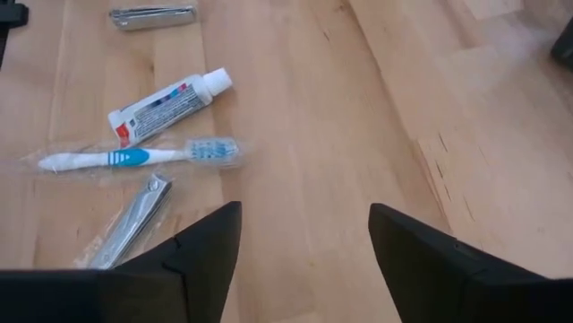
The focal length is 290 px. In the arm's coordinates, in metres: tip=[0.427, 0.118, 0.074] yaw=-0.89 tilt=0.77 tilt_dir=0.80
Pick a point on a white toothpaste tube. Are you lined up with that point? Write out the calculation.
White toothpaste tube: at (168, 104)
Going straight down, the gripper lands at: (316, 244)
Error right in the image ≈ -0.107 m
Error up in the image ≈ 0.102 m
Image right, in the arm's axes = (cos(yaw), sin(yaw)) = (cos(-0.89), sin(-0.89)) = (0.629, -0.777)
Image up, in the arm's axes = (-sin(yaw), cos(yaw)) = (0.777, 0.629)
Move = error right * image right + error up * image up = -0.107 * (0.629, -0.777) + 0.102 * (0.777, 0.629) = (0.012, 0.147) m
Target = tip + move = (0.427, 0.118) + (0.012, 0.147) = (0.439, 0.265) m
Length of the move = sqrt(0.012^2 + 0.147^2) = 0.147 m
Lined up (within 0.02 m)? 0.147 >= 0.02, so no
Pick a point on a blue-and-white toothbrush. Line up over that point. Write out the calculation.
Blue-and-white toothbrush: at (135, 159)
Going straight down, the gripper lands at: (316, 244)
Error right in the image ≈ -0.129 m
Error up in the image ≈ 0.060 m
Image right, in the arm's axes = (cos(yaw), sin(yaw)) = (cos(-0.89), sin(-0.89)) = (0.629, -0.777)
Image up, in the arm's axes = (-sin(yaw), cos(yaw)) = (0.777, 0.629)
Move = error right * image right + error up * image up = -0.129 * (0.629, -0.777) + 0.060 * (0.777, 0.629) = (-0.035, 0.138) m
Target = tip + move = (0.427, 0.118) + (-0.035, 0.138) = (0.392, 0.256) m
Length of the move = sqrt((-0.035)^2 + 0.138^2) = 0.142 m
Lined up already (within 0.02 m)? 0.142 >= 0.02, so no
